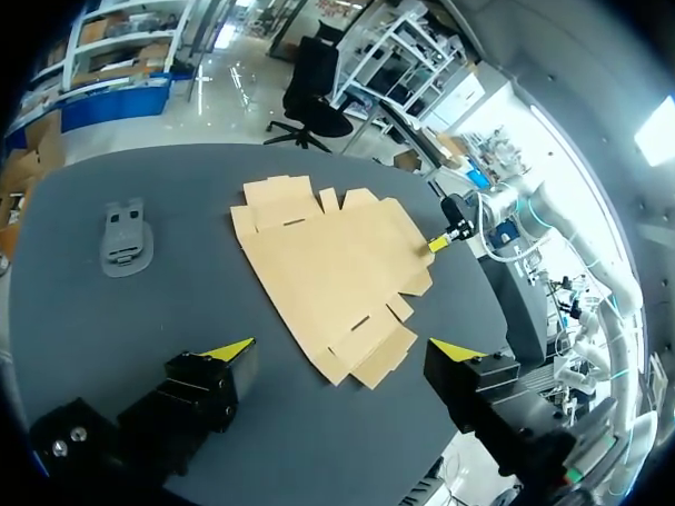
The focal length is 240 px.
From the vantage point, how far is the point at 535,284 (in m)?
1.371

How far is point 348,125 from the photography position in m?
1.643

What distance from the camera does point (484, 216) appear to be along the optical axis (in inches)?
19.79

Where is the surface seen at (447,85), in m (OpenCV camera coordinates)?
(1.718, -2.697, 2.700)

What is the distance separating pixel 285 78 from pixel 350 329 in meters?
3.803

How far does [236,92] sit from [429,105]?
111.56 inches

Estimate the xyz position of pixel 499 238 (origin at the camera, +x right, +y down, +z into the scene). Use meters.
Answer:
(2.823, -0.283, 3.373)

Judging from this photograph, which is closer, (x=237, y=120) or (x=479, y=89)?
(x=237, y=120)

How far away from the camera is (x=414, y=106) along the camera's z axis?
121.36 inches

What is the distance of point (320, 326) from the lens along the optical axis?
30.6cm

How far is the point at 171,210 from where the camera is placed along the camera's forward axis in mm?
272

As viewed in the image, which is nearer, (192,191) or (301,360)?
(301,360)

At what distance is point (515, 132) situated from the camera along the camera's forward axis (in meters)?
3.153

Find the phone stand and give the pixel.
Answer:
[126,236]

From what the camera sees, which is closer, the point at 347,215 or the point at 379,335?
the point at 379,335

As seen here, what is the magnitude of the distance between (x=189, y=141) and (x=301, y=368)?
5.645 feet

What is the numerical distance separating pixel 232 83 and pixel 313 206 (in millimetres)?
2722

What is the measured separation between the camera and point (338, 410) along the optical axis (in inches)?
9.83
